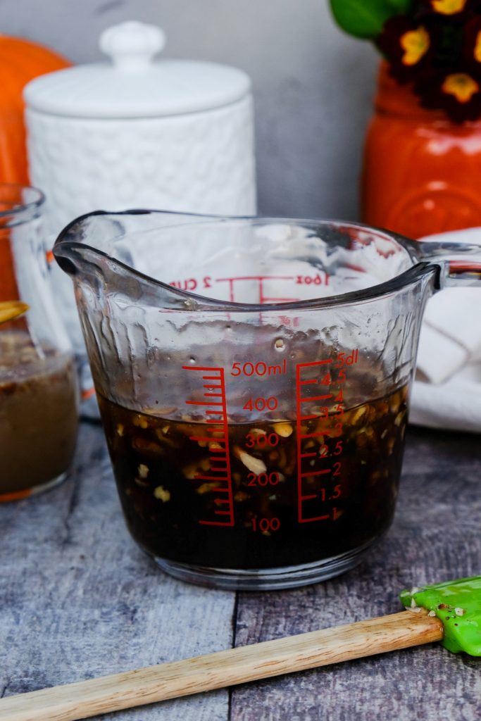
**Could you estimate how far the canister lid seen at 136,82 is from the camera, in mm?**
~679 mm

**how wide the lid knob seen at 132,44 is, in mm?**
~32 mm

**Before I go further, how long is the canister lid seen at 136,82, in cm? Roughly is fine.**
~11 cm

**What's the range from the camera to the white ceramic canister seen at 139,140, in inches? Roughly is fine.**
~26 in

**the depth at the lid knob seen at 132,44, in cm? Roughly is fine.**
~68 cm

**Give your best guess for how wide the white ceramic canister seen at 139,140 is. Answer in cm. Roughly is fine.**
~11 cm

